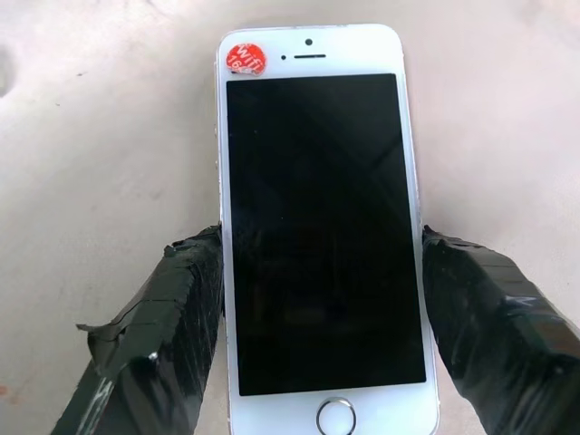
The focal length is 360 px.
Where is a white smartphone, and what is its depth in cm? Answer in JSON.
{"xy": [331, 346], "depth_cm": 9.3}
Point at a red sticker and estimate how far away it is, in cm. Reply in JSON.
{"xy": [246, 58], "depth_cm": 10.5}
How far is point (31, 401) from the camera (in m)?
0.096
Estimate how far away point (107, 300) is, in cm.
10.1
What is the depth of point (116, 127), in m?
0.109
